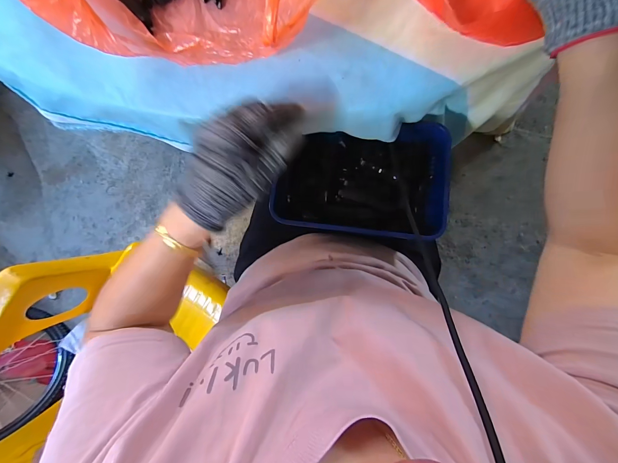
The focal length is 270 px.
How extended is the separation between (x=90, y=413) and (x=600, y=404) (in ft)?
1.10

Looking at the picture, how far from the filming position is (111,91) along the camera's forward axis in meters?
0.27

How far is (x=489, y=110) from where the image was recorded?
16.67 inches

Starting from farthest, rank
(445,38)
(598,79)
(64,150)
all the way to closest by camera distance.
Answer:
(64,150), (445,38), (598,79)

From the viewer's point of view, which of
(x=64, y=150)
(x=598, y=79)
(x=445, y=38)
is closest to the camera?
(x=598, y=79)

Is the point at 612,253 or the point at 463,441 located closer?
the point at 463,441

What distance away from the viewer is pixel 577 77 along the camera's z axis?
21.5 cm

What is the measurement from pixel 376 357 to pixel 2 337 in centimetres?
74.3

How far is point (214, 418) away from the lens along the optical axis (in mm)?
181

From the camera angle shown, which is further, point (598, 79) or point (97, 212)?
point (97, 212)

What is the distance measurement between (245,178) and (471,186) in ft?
3.39

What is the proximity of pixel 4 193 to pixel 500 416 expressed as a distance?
1.79 m

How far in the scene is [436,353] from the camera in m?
0.22

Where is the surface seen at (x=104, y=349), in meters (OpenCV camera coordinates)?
(-0.185, 0.107, 0.248)

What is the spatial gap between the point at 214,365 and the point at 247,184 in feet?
0.47

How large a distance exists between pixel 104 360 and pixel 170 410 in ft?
0.32

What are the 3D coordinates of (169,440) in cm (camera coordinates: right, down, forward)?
(-8.4, 12.6, 16.6)

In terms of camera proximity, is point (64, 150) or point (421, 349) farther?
point (64, 150)

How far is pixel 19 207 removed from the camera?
3.927 ft

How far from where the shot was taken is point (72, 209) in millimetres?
1159

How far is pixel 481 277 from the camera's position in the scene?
1.06m

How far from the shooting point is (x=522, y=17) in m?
0.24

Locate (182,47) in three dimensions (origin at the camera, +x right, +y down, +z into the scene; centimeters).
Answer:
(-12.1, -17.6, 26.2)
